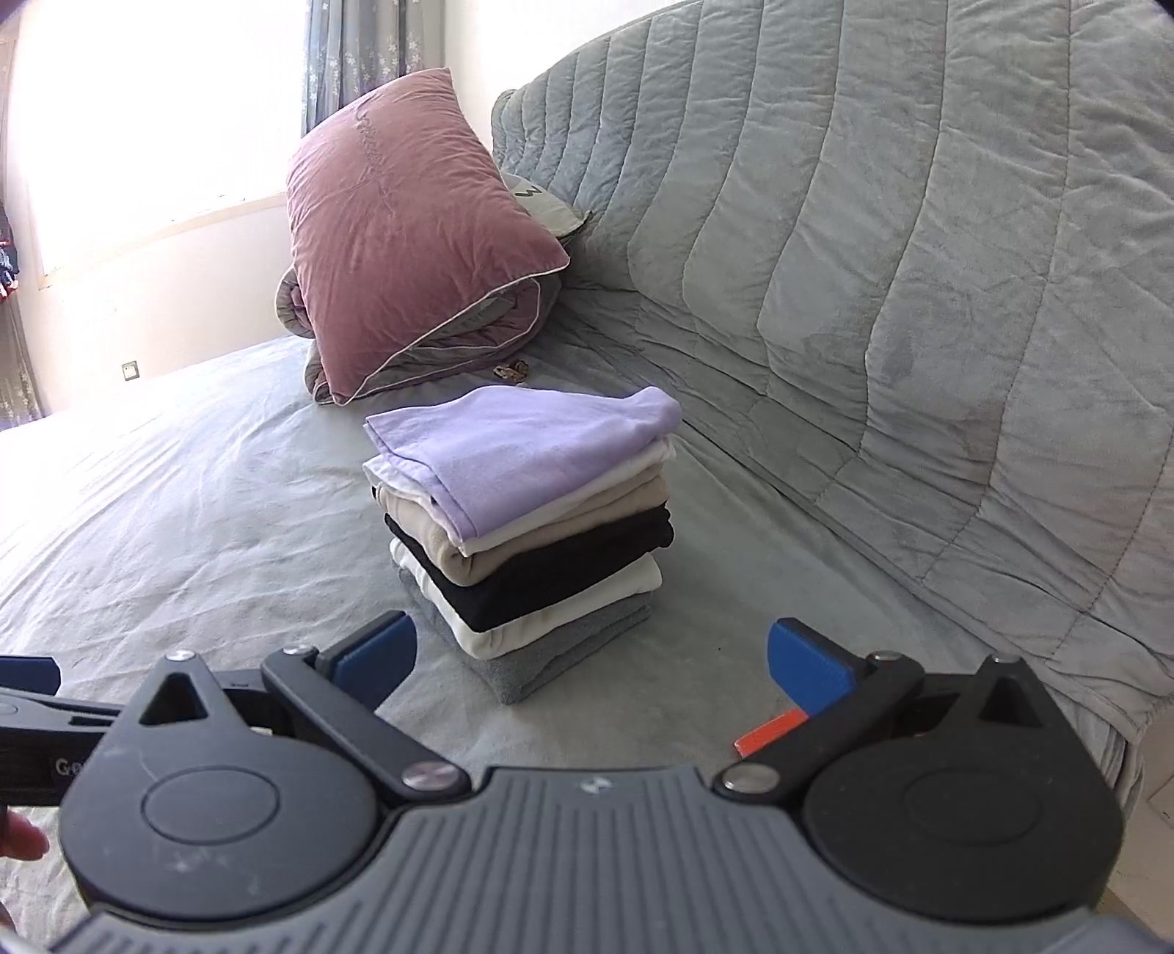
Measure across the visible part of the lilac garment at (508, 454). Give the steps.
Actual size ≈ 17.8 cm
Endpoints: (411, 480), (680, 410)
Size in pixels = √((680 - 411)² + (480 - 410)²) = 278 px
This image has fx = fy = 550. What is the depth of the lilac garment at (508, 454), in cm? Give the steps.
Distance from the camera = focal length · actual size / size in pixels = 550 · 17.8 / 278 = 35.2 cm
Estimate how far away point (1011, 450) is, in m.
0.313
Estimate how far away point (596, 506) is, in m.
0.345
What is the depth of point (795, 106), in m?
0.459
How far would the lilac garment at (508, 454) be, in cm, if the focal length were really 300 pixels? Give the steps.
Distance from the camera = focal length · actual size / size in pixels = 300 · 17.8 / 278 = 19.2 cm
